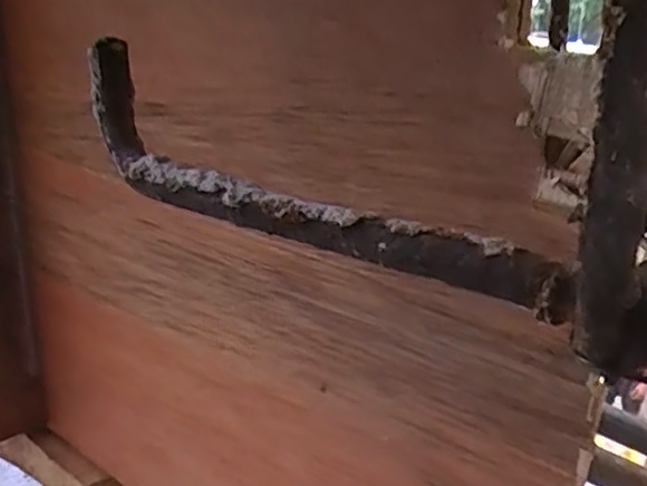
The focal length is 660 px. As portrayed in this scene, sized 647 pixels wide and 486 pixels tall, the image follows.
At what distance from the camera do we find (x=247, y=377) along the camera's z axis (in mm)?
265

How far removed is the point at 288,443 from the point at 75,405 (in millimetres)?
170

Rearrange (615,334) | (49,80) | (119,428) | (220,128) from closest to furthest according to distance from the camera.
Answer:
(615,334) → (220,128) → (49,80) → (119,428)

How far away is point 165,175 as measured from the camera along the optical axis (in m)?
0.169

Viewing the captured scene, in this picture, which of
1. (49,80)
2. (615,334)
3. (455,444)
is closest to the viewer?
(615,334)

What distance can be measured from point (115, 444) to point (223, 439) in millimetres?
100

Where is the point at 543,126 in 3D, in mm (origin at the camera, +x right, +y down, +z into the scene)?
(56, -30, 169)

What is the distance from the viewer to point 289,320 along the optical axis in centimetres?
24.5

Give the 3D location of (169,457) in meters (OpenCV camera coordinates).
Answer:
(-0.075, 0.104, 0.322)

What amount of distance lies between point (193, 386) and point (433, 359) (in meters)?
0.123

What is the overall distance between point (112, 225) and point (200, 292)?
0.203 feet

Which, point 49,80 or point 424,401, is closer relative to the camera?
point 424,401

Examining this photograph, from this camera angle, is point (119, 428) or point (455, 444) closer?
point (455, 444)

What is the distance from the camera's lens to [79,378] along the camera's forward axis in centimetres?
36.3

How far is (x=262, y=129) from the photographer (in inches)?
9.19

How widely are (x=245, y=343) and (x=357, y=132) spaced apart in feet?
0.340

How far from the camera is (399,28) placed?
0.193 metres

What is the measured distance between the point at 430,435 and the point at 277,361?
6.7 cm

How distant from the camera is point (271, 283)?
0.809 feet

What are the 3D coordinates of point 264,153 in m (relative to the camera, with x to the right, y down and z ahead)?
(-0.021, -0.032, 0.237)

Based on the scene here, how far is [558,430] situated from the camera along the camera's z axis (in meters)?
0.186

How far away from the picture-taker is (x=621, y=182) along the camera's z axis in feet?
0.287

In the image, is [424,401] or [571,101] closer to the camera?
[571,101]
